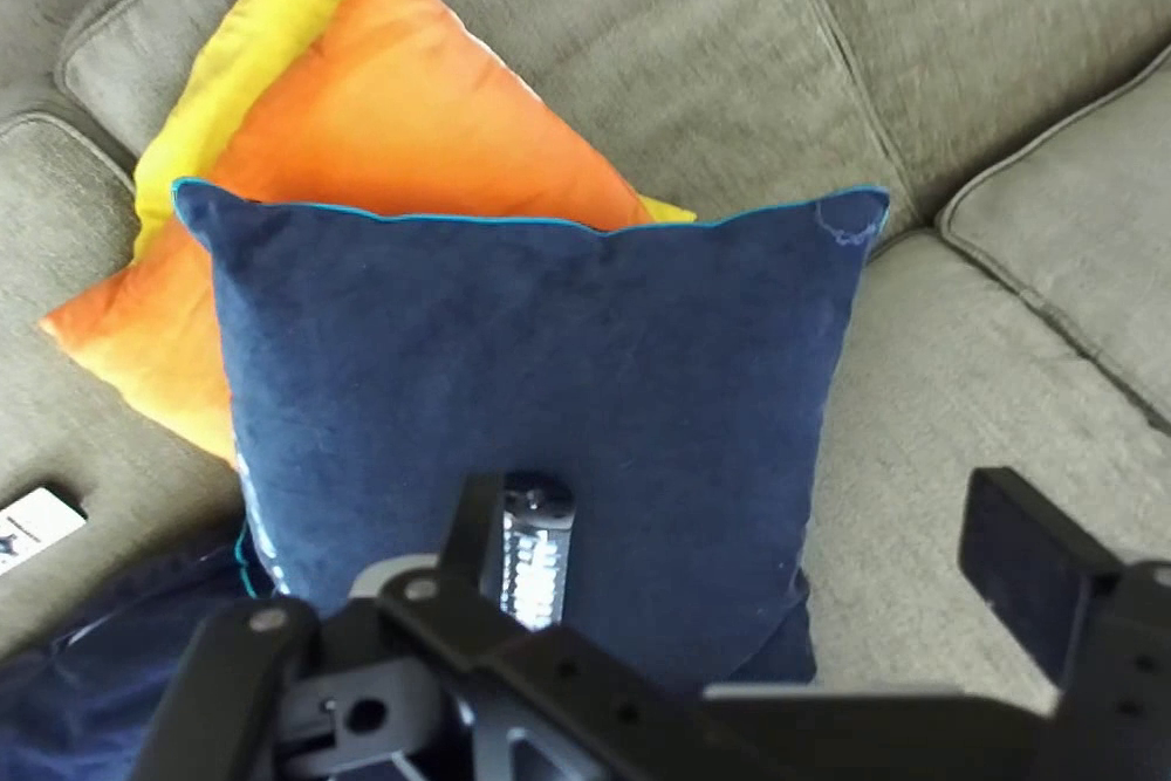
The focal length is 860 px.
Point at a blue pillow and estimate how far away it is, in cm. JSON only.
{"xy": [454, 346], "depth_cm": 49.0}
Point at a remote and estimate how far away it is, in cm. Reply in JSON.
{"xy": [38, 519], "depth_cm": 80.2}
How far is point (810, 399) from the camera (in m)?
0.544
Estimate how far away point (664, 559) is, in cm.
53.0
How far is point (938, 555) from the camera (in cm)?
64.9
